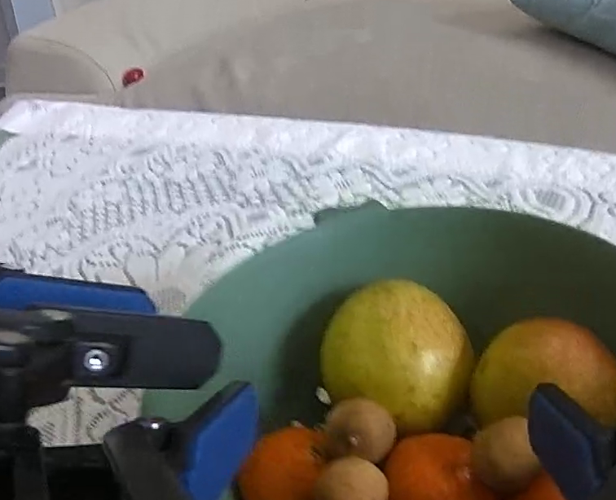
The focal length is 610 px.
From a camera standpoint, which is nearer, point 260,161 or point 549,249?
point 549,249

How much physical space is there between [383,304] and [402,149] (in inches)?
11.57

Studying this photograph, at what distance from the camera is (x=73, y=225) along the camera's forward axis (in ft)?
1.591

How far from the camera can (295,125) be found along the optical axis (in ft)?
1.937

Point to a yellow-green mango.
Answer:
(395,353)

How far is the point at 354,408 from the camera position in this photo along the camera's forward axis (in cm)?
21.6

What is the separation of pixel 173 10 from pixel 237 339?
940mm

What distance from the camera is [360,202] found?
446mm

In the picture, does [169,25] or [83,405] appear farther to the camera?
[169,25]

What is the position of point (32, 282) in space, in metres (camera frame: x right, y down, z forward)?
(-0.082, 0.010, 0.168)

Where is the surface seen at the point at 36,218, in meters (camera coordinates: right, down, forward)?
(-0.246, -0.028, 0.512)

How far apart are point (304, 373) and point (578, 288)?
0.128 m

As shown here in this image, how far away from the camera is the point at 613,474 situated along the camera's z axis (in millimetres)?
73

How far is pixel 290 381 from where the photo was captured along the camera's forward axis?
0.895 ft

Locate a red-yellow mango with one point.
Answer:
[554,369]

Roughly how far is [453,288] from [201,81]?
1.941 feet

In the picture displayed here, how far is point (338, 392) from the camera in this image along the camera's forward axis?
9.54 inches

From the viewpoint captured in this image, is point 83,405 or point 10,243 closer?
point 83,405

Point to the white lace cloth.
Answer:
(160,196)

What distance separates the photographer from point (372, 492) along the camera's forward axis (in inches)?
7.60
